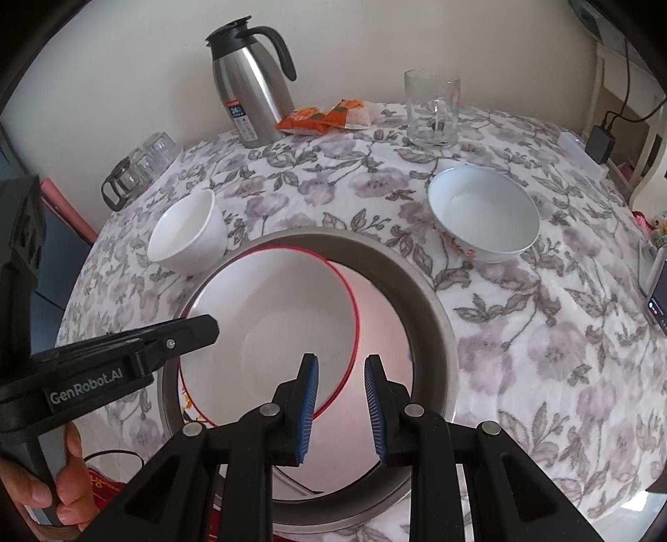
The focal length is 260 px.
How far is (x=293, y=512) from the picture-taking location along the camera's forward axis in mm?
115

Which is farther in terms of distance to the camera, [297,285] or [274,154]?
[274,154]

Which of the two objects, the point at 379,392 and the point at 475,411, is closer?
the point at 379,392

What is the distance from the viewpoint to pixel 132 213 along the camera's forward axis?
469 mm

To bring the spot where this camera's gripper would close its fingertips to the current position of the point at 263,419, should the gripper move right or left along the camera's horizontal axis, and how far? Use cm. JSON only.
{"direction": "left", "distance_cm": 2.5}

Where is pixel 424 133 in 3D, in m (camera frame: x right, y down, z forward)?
(0.124, -0.232, 0.304)

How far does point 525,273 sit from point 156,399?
1.425 feet

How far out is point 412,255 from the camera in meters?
0.247

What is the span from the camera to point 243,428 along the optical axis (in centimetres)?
6.6

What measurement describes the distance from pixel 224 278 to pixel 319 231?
88 millimetres

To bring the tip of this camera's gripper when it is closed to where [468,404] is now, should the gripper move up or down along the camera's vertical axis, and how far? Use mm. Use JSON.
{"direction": "down", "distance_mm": 53}

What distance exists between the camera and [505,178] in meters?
0.206

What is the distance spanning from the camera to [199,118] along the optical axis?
0.497 meters

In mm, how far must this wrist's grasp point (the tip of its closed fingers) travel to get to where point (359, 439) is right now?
55

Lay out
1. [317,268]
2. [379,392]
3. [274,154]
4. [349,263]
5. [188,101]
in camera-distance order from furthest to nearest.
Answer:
[188,101] > [274,154] > [349,263] > [317,268] > [379,392]

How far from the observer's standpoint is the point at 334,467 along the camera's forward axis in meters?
0.132

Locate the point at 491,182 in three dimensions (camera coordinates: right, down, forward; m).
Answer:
(0.161, -0.118, 0.217)

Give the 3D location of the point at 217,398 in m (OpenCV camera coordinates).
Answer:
(-0.071, 0.062, 0.130)

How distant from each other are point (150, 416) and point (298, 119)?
0.512 m

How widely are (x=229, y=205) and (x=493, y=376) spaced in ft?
1.317

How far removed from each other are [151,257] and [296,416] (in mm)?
292

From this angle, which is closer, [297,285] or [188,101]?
[297,285]

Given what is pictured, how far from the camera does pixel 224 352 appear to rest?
0.527 feet

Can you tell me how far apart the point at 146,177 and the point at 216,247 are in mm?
463

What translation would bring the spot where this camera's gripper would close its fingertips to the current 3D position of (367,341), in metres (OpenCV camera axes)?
(0.018, -0.006, 0.035)

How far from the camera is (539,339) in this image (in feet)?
0.590

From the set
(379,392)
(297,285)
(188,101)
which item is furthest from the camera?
(188,101)
